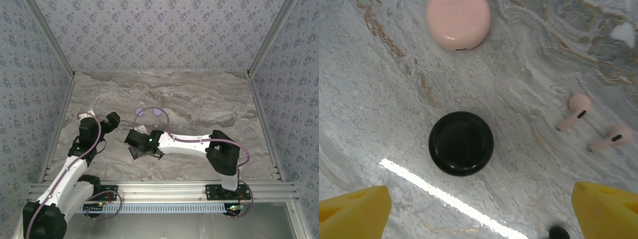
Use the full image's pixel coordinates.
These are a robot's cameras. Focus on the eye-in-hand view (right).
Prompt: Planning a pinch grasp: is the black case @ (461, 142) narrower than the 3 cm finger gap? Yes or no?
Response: no

